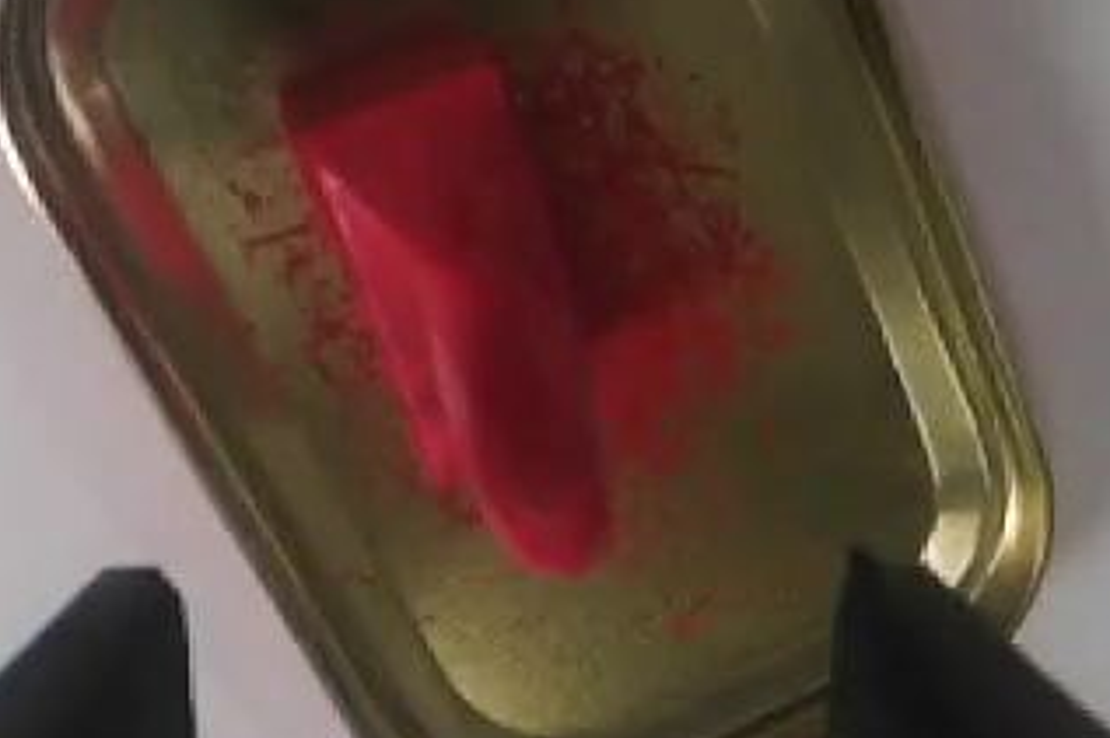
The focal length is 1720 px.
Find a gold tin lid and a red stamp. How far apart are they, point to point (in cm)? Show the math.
Gold tin lid: at (842, 134), depth ≈ 18.6 cm
Red stamp: at (449, 302), depth ≈ 14.7 cm
Offset in the image plane ≈ 4.5 cm
Depth offset = 18.6 - 14.7 = 3.9 cm
Straight-line distance = sqrt(offset in the image plane^2 + depth offset^2) = sqrt(4.5^2 + 3.9^2) = 6.0 cm
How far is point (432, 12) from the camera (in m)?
0.17
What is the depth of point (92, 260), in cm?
17.1
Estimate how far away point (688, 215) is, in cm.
18.6
